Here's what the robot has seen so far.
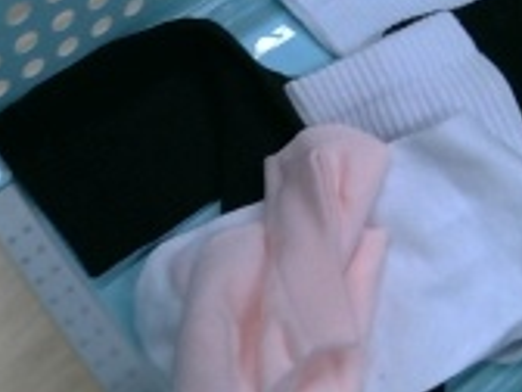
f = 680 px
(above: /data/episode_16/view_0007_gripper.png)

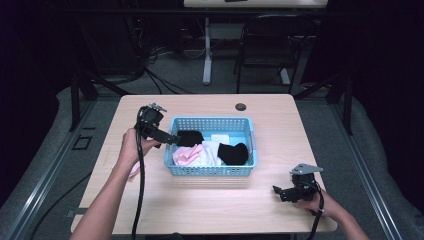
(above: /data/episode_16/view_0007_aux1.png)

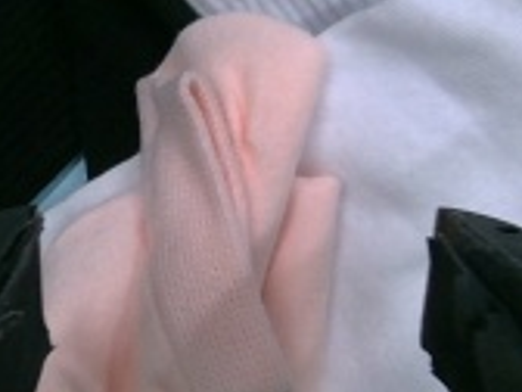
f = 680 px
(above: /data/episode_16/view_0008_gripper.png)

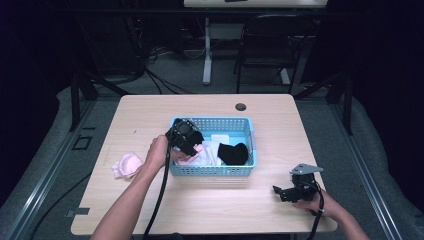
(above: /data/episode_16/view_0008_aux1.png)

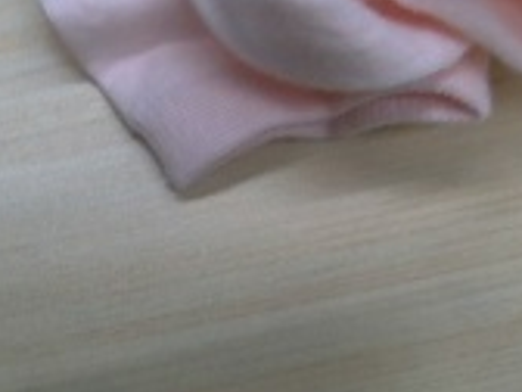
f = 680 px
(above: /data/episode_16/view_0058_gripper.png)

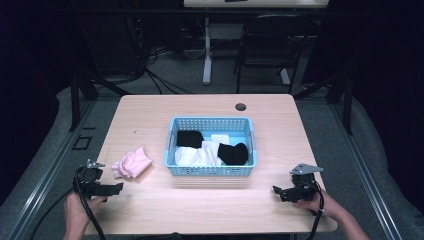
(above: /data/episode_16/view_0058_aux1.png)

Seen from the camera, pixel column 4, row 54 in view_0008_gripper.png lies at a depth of 15.7 cm.
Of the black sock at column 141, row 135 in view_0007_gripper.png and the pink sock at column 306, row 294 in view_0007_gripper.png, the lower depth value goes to the pink sock.
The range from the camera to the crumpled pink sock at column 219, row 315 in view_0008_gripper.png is 12.6 cm.
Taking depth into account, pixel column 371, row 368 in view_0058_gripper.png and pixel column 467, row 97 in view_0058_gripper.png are 5.3 cm apart.
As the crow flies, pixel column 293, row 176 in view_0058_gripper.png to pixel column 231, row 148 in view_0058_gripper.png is 1.5 cm.
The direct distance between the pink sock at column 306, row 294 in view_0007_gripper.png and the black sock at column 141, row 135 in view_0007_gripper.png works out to 8.8 cm.
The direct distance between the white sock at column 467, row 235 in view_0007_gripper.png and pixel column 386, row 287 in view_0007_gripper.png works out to 3.3 cm.
